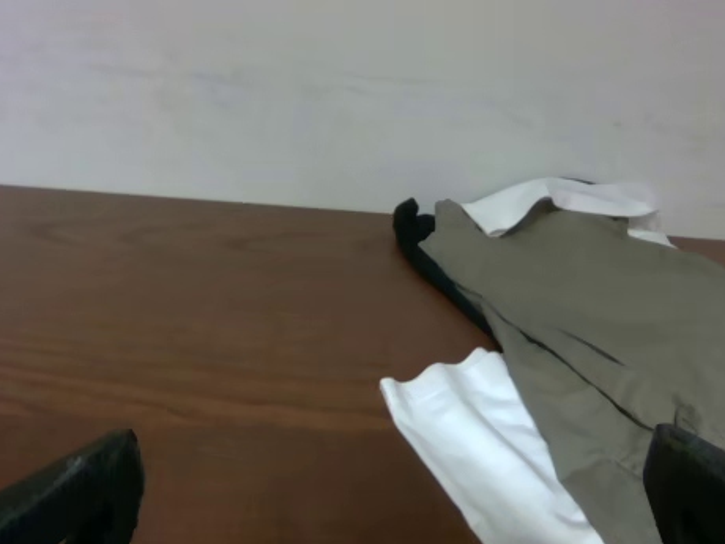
1. whats the distance to the grey cloth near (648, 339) from the gripper fingers
In centimetres, please.
36.8 cm.
